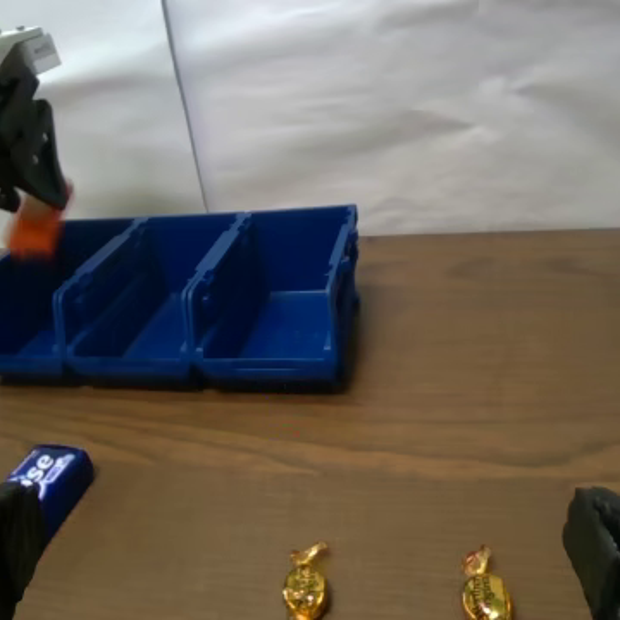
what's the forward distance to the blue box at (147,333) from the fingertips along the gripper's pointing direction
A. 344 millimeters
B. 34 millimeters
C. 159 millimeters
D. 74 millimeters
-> A
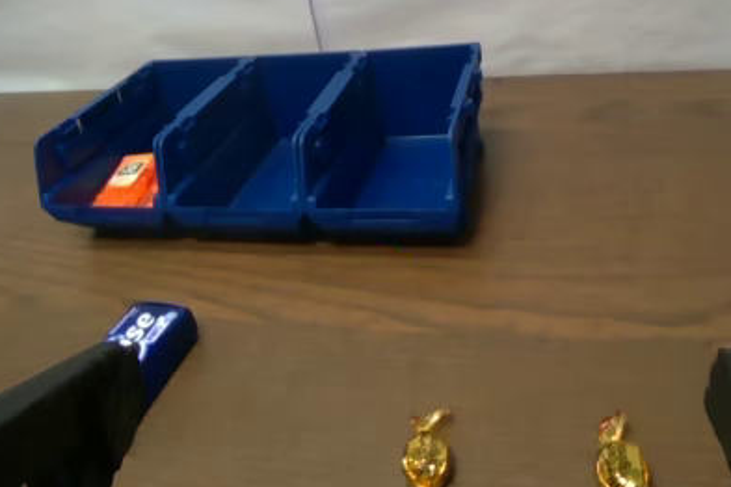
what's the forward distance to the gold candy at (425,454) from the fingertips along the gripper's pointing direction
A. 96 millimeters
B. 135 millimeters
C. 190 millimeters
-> A
